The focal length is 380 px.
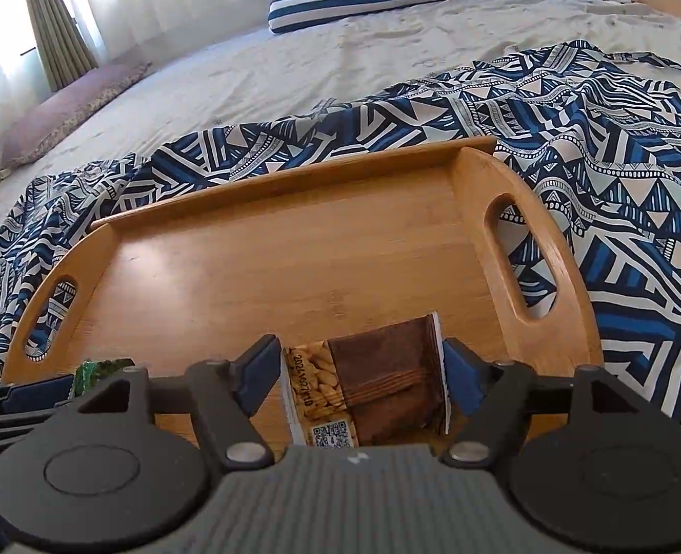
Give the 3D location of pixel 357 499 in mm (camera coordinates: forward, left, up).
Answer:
(48, -2, -32)

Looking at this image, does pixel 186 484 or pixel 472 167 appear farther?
pixel 472 167

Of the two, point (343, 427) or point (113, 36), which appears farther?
point (113, 36)

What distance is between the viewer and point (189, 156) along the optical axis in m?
0.384

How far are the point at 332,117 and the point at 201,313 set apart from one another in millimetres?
224

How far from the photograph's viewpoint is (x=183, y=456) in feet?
0.180

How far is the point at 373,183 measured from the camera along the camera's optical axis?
27.2 centimetres

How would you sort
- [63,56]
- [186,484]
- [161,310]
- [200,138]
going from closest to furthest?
[186,484] → [161,310] → [200,138] → [63,56]

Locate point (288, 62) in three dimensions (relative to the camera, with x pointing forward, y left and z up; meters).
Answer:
(0.648, 0.105, 0.408)

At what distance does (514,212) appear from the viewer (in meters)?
0.216

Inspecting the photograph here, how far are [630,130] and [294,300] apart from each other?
319 mm

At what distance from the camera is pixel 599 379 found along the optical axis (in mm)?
73

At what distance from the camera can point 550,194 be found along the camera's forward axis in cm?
20.0

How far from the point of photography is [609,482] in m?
0.042

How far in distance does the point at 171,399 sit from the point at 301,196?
0.219 m

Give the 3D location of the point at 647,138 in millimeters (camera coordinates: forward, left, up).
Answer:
(238, -267, 116)

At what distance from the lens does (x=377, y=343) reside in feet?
0.519

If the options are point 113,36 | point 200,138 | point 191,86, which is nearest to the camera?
point 200,138

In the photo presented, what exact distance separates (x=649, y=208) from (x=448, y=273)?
0.155 meters

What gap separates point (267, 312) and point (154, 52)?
1.645 meters

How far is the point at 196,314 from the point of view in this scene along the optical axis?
0.740ft

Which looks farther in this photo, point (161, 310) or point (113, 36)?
point (113, 36)

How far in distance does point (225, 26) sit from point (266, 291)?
148.6 cm
